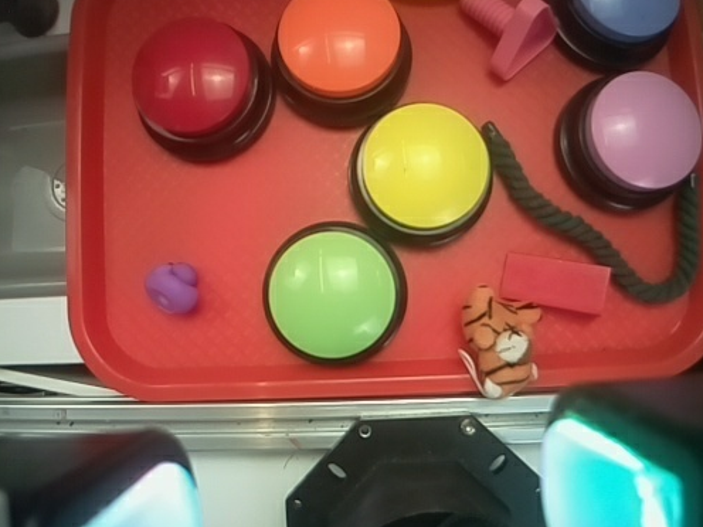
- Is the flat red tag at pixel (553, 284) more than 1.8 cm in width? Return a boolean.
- True
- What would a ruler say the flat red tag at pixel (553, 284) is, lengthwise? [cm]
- 6 cm.
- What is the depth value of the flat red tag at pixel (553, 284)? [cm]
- 28 cm.
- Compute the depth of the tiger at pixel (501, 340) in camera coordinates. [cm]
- 26 cm.
